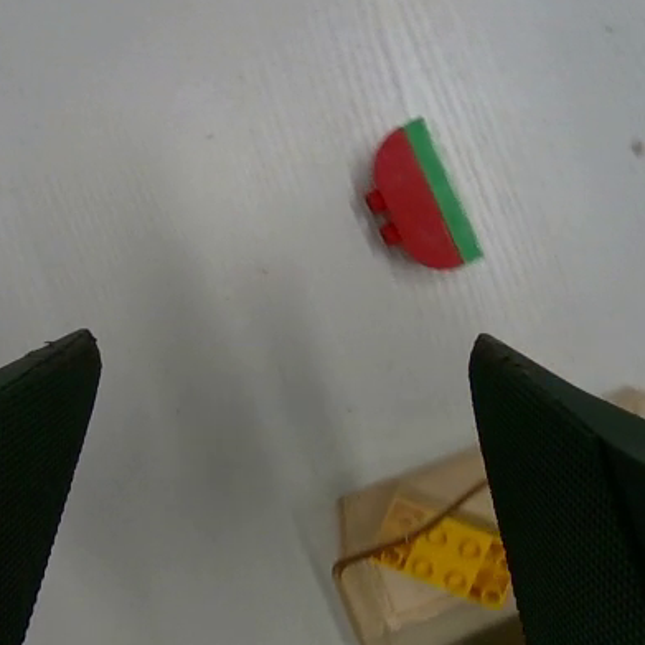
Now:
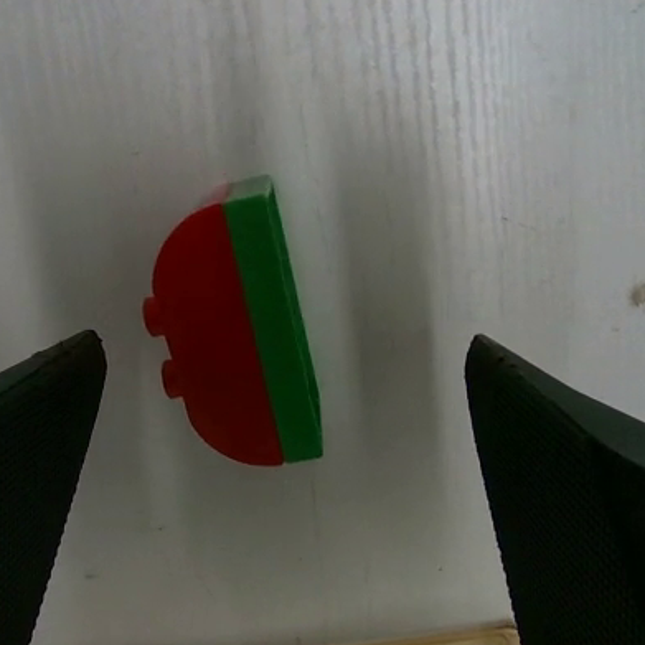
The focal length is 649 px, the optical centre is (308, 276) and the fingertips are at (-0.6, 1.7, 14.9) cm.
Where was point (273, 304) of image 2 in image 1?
[439, 174]
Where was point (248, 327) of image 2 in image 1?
[428, 191]
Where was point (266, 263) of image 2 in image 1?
[432, 152]
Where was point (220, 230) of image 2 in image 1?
[405, 141]
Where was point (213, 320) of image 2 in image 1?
[409, 193]
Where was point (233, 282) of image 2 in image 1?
[416, 168]
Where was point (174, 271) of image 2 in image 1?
[384, 172]
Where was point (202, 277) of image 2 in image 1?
[399, 170]
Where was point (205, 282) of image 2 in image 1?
[401, 173]
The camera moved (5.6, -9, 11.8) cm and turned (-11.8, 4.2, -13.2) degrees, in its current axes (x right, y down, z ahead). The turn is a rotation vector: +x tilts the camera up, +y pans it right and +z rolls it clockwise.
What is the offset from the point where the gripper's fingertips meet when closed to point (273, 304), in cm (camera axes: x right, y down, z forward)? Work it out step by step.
Match in image 1: (439, 174)
Lens distortion: small
Corrected for the turn = (439, 174) rotated by (11.8, -4.2, 13.2) degrees = (432, 63)
Disparity in y = 63 - 304 = -241 px
Pixels from centre = 63 - 276 = -213 px
Depth = (focal length × move down - pixels from centre × move ahead) / disparity = (649 × (-9) - (-213) × 11.8) / (-241) = (-5841 - (-2513.4)) / (-241) = -3327.6 / (-241) = 13.8 cm
Right of the camera = (x - centre x) × depth / focal length = (273 - 308) × 13.8 / 649 = -0.7 cm
Down from the camera = (y - centre y) × depth / focal length = (304 - 276) × 13.8 / 649 = 0.6 cm
Offset = (right, down, depth) - fingertips = (-0.7, 0.6, 13.8) - (-0.6, 1.7, 14.9) = (-0.1, -1.1, -1.1) cm
If I closed now, would that point be between the fingertips? maybe
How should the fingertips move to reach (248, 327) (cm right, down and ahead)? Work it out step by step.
Match in image 1: (428, 191)
Lens distortion: small
Corrected for the turn = (428, 191) rotated by (11.8, -4.2, 13.2) degrees = (416, 78)
Disparity in y = 78 - 327 = -249 px
Pixels from centre = 78 - 276 = -198 px
Depth = (focal length × move down - pixels from centre × move ahead) / disparity = (649 × (-9) - (-198) × 11.8) / (-249) = (-5841 - (-2336.4)) / (-249) = -3504.6 / (-249) = 14.1 cm
Right of the camera = (x - centre x) × depth / focal length = (248 - 308) × 14.1 / 649 = -1.3 cm
Down from the camera = (y - centre y) × depth / focal length = (327 - 276) × 14.1 / 649 = 1.1 cm
Offset = (right, down, depth) - fingertips = (-1.3, 1.1, 14.1) - (-0.6, 1.7, 14.9) = (-0.7, -0.6, -0.8) cm
If I closed now, would that point be between the fingertips? yes
